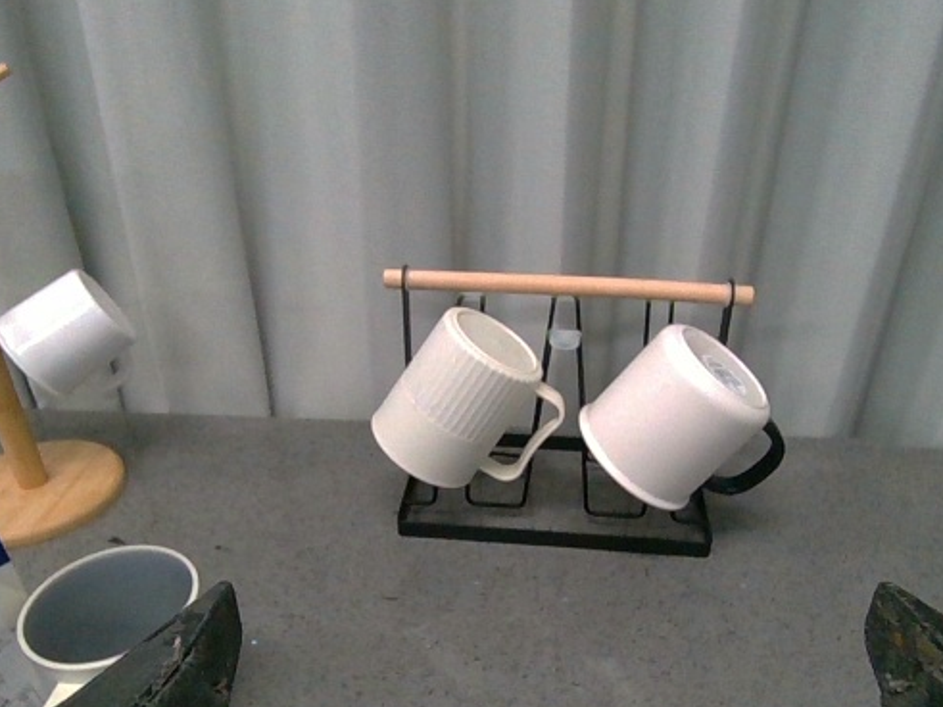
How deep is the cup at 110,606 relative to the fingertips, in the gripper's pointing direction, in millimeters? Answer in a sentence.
Along the gripper's pointing direction, the cup at 110,606 lies ahead of the fingertips by 222 mm.
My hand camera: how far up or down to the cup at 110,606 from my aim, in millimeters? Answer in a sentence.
The gripper's vertical error to the cup at 110,606, expressed in its own frame, is 208 mm down.
